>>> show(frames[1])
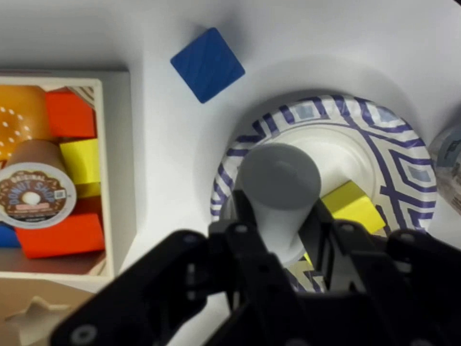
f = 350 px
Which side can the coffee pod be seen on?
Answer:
left
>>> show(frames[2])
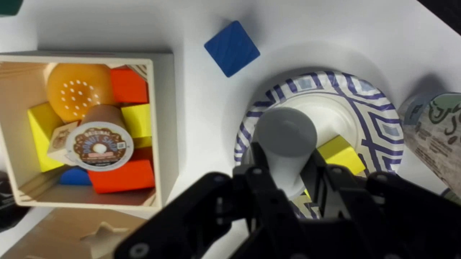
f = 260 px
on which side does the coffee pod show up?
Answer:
left
